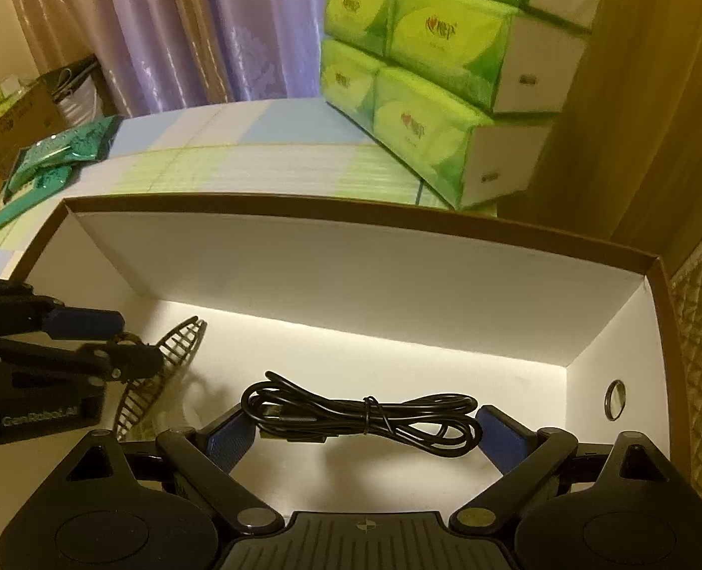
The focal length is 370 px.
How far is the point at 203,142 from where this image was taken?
41.9cm

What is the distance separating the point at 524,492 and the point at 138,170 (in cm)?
50.0

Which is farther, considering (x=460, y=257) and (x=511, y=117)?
(x=511, y=117)

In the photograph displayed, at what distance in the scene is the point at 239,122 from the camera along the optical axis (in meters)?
0.44

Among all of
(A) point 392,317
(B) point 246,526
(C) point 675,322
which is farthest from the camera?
(A) point 392,317

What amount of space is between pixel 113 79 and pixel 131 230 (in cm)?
159.1

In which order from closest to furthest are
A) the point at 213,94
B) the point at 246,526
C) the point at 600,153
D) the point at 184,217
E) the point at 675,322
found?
the point at 246,526 → the point at 675,322 → the point at 184,217 → the point at 600,153 → the point at 213,94

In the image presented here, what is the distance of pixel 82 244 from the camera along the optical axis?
217mm

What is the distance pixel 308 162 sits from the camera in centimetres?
36.6

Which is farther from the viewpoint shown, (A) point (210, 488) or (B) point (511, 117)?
(B) point (511, 117)

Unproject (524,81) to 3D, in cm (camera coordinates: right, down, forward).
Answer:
(11.7, -14.4, 21.3)

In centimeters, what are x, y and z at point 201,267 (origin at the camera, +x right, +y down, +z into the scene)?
(-9.3, -1.2, 22.1)

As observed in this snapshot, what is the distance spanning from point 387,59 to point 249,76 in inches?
46.24

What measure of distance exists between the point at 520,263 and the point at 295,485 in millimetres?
169

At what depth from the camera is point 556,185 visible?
47.2cm

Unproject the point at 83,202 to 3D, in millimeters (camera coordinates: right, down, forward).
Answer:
(-171, -57, 193)

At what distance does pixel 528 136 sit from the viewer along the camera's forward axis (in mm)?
258

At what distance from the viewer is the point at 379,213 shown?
15.3 cm

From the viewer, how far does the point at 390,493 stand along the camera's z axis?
0.19 metres

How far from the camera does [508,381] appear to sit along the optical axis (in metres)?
0.21

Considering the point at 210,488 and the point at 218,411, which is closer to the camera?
the point at 210,488

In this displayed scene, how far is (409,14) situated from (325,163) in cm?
17.0

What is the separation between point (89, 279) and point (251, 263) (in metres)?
0.14
